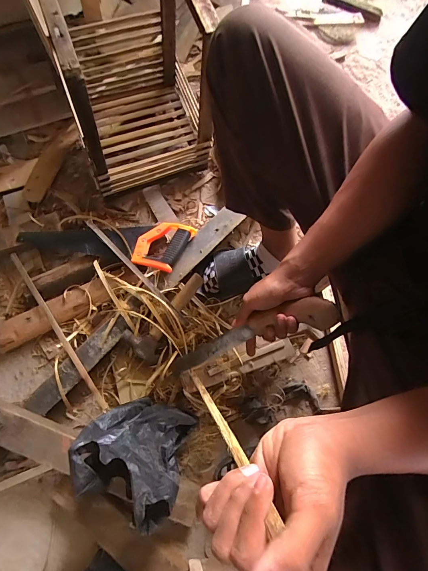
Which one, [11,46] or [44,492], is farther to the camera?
[11,46]

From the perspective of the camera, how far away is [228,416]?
666 millimetres

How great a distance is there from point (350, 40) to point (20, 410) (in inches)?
58.42

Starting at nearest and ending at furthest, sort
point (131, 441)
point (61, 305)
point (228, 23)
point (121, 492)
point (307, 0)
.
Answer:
point (228, 23)
point (131, 441)
point (121, 492)
point (61, 305)
point (307, 0)

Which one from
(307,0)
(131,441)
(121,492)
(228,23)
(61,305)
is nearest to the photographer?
(228,23)

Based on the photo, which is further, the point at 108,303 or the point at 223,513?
the point at 108,303

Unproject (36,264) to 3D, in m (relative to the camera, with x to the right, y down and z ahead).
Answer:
(-0.459, -0.052, 0.769)

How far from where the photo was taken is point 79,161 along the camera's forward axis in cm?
87.0

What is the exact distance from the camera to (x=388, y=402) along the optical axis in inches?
11.14

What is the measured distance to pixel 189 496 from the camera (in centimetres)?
59.3

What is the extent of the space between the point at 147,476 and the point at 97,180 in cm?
63.0

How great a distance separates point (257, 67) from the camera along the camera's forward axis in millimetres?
447

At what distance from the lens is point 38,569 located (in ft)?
1.892

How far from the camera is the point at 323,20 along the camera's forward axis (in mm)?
1090

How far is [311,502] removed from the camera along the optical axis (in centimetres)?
17.6

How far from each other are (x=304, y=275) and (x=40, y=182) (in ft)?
2.477

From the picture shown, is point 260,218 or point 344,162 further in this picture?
point 260,218

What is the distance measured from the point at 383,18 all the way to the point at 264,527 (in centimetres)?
156.8

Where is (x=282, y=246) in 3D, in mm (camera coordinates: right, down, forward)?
(148, -83, 688)

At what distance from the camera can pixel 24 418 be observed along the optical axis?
57.5cm

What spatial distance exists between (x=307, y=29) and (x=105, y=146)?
2.724 feet

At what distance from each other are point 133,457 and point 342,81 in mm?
641

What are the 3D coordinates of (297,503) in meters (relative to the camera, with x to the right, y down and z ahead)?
(0.048, 0.127, 0.179)
